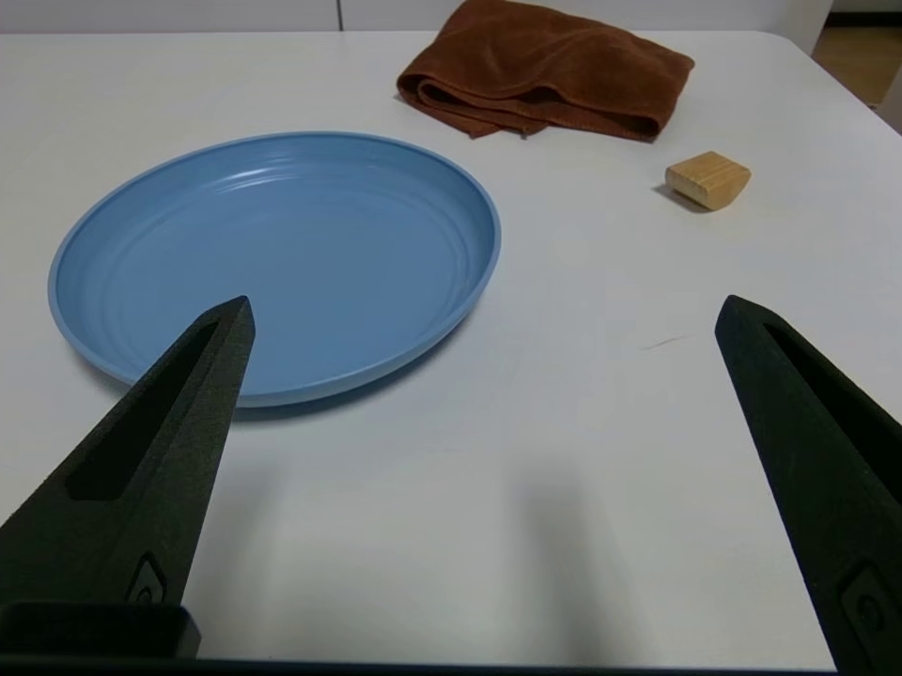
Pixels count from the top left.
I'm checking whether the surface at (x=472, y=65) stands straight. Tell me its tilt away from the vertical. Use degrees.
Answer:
62 degrees.
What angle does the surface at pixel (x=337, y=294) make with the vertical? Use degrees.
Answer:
88 degrees.
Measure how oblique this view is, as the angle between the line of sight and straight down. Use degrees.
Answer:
46 degrees.
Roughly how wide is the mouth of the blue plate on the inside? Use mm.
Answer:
191 millimetres.
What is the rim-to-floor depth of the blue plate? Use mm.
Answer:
23 millimetres.
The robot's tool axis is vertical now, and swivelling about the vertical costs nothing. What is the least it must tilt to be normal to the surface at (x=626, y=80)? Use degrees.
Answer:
52 degrees.
